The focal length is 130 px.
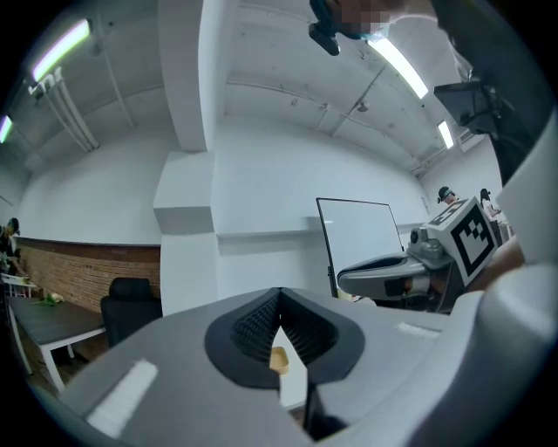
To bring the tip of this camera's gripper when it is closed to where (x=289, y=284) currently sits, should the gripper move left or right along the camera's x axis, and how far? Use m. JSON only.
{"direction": "right", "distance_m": 0.099}

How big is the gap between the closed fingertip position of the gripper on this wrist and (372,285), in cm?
9.6

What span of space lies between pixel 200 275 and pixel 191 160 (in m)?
0.857

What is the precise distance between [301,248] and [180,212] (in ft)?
3.330

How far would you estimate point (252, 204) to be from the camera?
1.063 m

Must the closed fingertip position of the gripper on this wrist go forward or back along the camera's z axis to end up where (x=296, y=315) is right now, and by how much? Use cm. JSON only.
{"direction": "back", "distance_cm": 2.8}

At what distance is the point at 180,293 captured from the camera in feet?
2.269

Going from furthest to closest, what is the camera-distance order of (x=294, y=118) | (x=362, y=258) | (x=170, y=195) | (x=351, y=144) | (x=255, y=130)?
(x=351, y=144), (x=294, y=118), (x=255, y=130), (x=362, y=258), (x=170, y=195)

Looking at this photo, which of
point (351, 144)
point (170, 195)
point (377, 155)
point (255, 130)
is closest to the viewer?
point (170, 195)

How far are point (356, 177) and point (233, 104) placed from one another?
6.192 feet

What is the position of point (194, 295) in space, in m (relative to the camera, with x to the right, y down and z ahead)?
(-0.533, 0.474, 0.716)

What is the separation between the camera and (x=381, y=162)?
2.062m

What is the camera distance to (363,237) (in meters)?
1.070

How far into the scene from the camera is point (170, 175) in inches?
30.78

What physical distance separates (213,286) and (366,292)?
2.938 feet

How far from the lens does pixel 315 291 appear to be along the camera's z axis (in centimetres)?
110.6

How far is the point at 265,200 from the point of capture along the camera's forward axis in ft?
3.630

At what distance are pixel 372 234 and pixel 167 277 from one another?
5.711 ft

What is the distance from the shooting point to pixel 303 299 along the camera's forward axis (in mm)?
84

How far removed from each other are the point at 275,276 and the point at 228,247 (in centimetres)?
45.6

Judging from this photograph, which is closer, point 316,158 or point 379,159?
point 316,158

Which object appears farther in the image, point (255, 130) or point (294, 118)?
point (294, 118)

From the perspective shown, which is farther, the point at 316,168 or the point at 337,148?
the point at 337,148

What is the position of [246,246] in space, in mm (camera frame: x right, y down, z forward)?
(-256, 201, 1089)

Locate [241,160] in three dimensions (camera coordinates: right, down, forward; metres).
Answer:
(-0.347, -0.613, 1.196)

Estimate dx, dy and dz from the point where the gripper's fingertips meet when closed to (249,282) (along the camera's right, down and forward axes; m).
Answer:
(-0.225, 0.428, 0.892)

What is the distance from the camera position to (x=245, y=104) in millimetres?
1327
